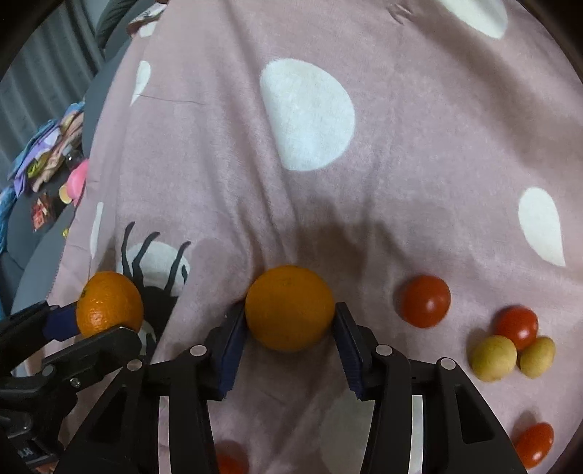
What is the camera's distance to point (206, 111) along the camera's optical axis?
0.124 meters

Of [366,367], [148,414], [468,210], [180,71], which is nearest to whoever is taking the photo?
[148,414]

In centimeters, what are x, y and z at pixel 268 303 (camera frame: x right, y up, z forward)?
(-1.0, -2.5, 10.3)

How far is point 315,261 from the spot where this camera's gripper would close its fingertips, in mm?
33

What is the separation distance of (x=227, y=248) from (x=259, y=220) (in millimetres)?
25

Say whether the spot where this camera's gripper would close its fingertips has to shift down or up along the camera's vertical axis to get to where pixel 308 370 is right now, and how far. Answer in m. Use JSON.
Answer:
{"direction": "down", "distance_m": 0.029}

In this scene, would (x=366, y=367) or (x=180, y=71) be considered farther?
(x=180, y=71)

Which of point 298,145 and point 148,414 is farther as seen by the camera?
point 298,145

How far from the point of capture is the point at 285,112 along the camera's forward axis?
110 millimetres

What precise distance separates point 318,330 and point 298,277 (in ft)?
0.092

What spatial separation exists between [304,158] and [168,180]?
0.094 meters

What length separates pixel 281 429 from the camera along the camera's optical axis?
91 mm

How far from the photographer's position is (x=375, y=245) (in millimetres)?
115

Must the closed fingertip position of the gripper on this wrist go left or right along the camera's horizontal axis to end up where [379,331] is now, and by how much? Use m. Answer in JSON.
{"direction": "right", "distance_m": 0.048}

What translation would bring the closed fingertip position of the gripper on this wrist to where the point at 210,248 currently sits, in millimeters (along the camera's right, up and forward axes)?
(-49, 37, 1)

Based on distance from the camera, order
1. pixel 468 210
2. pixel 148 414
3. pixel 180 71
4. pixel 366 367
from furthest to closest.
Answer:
pixel 180 71 → pixel 468 210 → pixel 366 367 → pixel 148 414

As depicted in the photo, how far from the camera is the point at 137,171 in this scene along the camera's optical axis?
0.430 feet

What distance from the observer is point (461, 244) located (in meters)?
0.094

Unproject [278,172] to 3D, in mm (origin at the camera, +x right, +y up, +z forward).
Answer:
(-7, 44, 123)

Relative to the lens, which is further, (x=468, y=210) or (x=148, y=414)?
(x=468, y=210)

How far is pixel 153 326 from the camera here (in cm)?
12.1

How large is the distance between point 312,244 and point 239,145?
0.245 feet

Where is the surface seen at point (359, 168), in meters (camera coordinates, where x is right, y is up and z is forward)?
(0.037, 0.043, 0.111)

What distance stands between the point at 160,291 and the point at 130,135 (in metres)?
0.127

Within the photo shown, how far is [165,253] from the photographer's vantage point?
134 millimetres

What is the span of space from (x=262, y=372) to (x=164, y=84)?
0.727 ft

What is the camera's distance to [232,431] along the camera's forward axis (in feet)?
0.302
